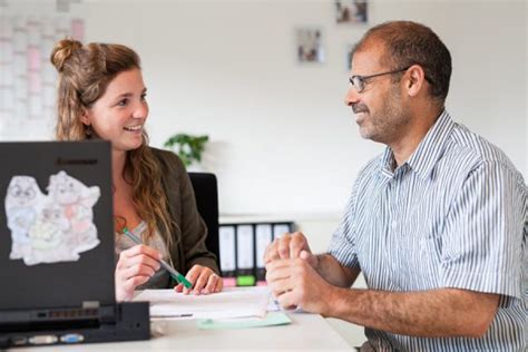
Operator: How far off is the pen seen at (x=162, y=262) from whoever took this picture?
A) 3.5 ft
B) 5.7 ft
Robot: B) 5.7 ft
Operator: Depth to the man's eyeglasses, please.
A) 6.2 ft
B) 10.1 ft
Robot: A) 6.2 ft
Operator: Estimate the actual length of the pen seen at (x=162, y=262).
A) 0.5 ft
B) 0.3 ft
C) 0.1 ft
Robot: A) 0.5 ft
